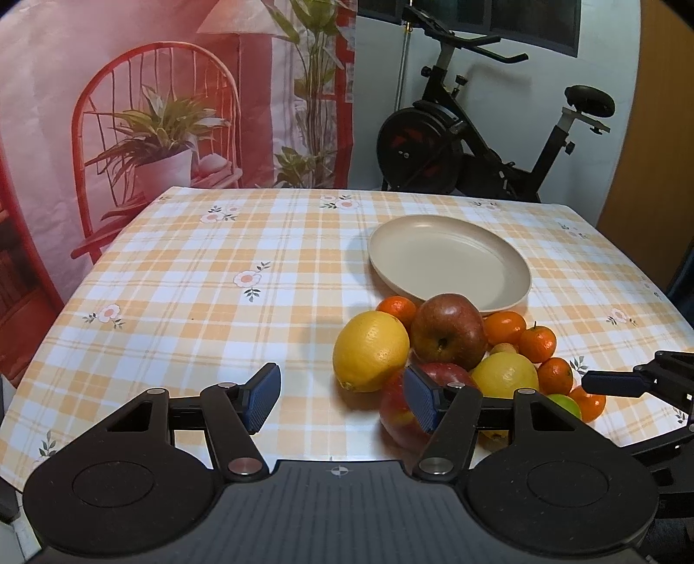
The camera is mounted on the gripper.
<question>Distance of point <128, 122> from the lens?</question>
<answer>~45.2 cm</answer>
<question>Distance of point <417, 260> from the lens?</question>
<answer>~38.2 cm</answer>
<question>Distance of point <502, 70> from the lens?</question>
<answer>~110.6 cm</answer>
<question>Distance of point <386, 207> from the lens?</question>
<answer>~51.2 cm</answer>
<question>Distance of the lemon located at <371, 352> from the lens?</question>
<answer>~21.7 cm</answer>
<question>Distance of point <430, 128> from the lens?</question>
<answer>~126.0 cm</answer>
